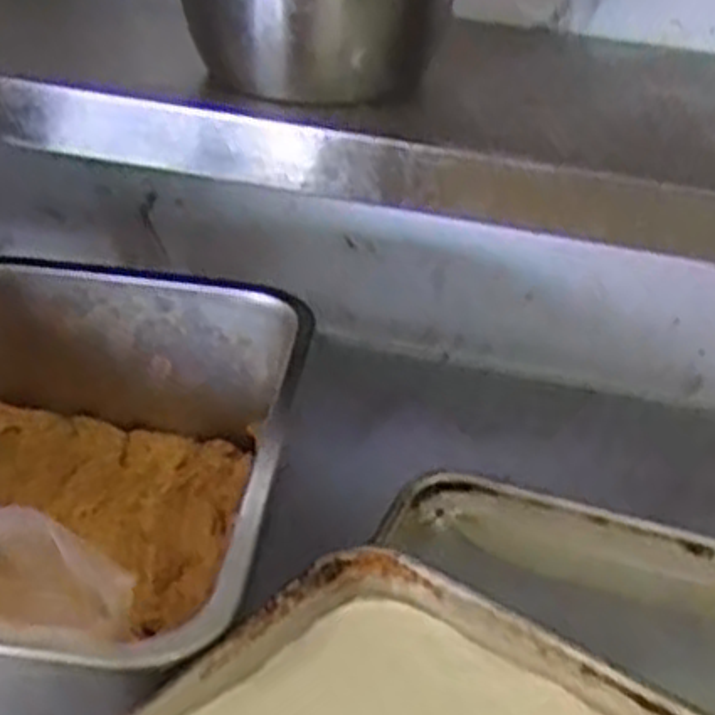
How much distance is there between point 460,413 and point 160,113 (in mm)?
367

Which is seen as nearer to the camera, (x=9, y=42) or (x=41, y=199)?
(x=9, y=42)

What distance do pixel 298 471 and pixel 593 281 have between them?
0.31 metres

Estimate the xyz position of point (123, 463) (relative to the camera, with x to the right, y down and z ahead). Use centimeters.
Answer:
(-16.6, 7.5, 83.0)

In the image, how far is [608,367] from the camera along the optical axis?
1.03 metres

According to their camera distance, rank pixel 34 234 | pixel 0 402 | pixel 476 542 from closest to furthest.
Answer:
pixel 476 542 < pixel 0 402 < pixel 34 234

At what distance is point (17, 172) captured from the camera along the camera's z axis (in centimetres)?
104.3

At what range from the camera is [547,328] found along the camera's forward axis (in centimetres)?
103.3

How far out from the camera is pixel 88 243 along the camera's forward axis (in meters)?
1.17

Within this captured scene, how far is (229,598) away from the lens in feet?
1.78

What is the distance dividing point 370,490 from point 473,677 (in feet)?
1.17

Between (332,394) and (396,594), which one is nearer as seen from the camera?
(396,594)

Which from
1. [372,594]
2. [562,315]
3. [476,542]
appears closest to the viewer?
[372,594]

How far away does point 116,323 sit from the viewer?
82.9 cm

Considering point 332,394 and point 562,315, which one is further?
point 562,315

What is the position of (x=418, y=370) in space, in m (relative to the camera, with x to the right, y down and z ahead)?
(0.047, 0.011, 0.906)

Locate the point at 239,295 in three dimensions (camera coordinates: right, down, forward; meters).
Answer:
(-0.081, -0.043, 0.805)

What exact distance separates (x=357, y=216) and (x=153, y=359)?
24.5 centimetres

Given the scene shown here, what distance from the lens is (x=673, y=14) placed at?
2.913 ft

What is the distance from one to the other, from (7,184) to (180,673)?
64.8cm

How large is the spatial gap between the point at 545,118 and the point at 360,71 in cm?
11.7

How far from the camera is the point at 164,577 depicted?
2.302 feet

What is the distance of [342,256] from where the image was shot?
1030 millimetres
